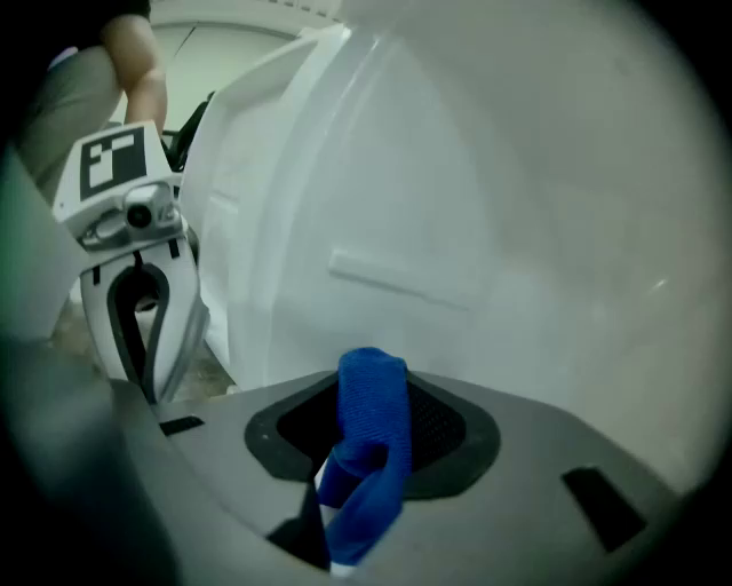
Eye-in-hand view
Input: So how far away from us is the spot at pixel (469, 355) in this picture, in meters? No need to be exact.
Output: 0.15
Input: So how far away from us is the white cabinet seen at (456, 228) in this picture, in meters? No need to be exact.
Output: 0.11
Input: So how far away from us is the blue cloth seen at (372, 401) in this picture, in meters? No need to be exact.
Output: 0.07
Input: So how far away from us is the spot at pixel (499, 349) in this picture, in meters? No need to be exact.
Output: 0.13
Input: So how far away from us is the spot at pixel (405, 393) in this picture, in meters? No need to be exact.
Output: 0.08
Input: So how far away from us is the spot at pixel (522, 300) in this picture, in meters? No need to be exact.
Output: 0.12
